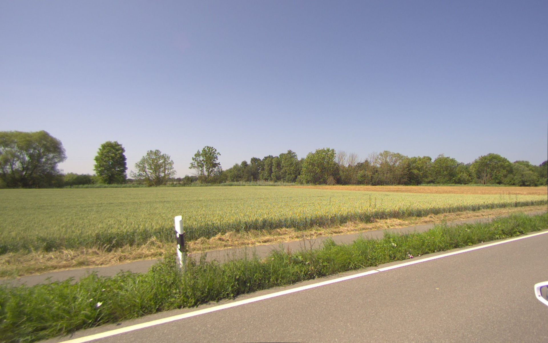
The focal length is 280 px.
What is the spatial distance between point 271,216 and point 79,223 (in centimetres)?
632

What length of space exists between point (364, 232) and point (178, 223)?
20.2 ft

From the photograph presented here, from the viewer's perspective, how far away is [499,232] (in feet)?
26.0

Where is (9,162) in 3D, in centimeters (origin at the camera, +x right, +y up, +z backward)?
(-6448, 254, -6803)

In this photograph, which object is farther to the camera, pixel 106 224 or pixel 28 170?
pixel 28 170

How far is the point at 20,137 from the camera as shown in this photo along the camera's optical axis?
231 ft

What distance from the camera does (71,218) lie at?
10.7 metres

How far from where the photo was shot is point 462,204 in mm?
17073

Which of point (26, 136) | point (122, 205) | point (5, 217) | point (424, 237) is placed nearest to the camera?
point (424, 237)

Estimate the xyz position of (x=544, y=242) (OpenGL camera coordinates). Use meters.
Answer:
(6.65, -1.63, -6.95)

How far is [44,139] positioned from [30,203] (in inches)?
2910

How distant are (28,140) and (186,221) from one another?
88.6 meters

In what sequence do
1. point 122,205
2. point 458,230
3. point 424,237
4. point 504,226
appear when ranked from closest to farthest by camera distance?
point 424,237 → point 458,230 → point 504,226 → point 122,205

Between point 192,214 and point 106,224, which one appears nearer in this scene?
point 106,224

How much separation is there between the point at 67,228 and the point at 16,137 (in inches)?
3417

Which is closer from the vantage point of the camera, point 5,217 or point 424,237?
point 424,237

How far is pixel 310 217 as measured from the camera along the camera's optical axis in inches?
445

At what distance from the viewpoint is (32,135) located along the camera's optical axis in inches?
2854

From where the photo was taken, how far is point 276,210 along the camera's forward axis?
11.4 metres

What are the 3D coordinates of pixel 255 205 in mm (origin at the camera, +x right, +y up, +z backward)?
(-1184, -1718, -15669)

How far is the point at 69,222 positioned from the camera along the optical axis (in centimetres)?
915

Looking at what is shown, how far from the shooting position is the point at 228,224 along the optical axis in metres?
9.62

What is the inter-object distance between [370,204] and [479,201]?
29.9 ft
